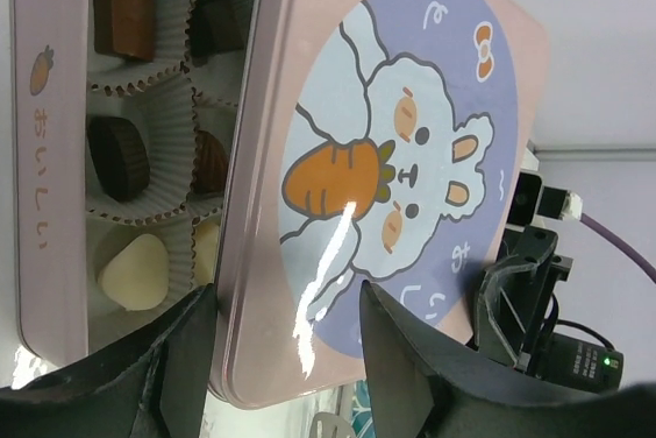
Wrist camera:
Prompt: Would nudging the lid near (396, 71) a little to the right in the camera's view make the gap between the lid and the gripper larger or smaller?
Response: larger

Prompt: Holding the gripper still, which way must the lid be shifted, left or right as the camera sees it, to end up at the gripper?
Response: left

